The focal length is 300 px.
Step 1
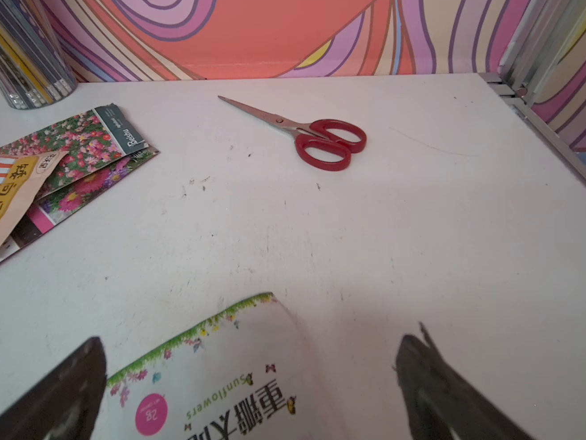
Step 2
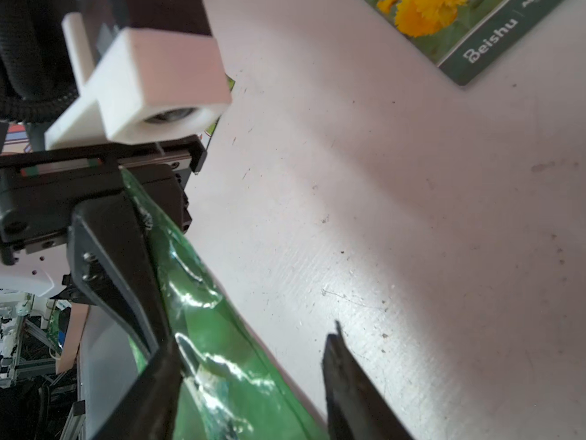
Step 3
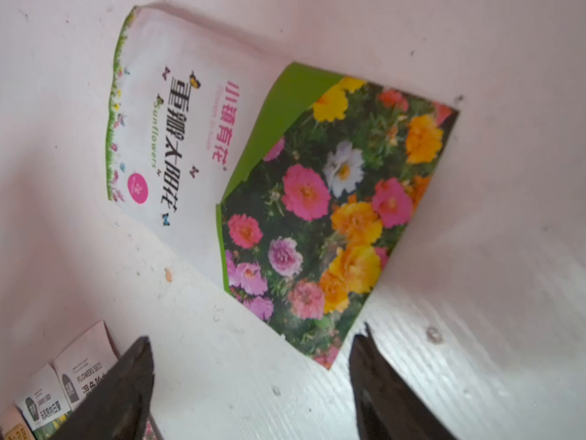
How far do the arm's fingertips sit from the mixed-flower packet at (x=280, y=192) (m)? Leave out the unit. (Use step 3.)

0.055

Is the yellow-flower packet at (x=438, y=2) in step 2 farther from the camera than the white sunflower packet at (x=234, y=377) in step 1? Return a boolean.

true

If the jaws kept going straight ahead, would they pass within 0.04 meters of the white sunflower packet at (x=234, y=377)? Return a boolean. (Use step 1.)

false

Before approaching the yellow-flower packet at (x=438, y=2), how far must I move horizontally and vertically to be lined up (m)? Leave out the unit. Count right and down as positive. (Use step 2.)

+0.132, -0.100

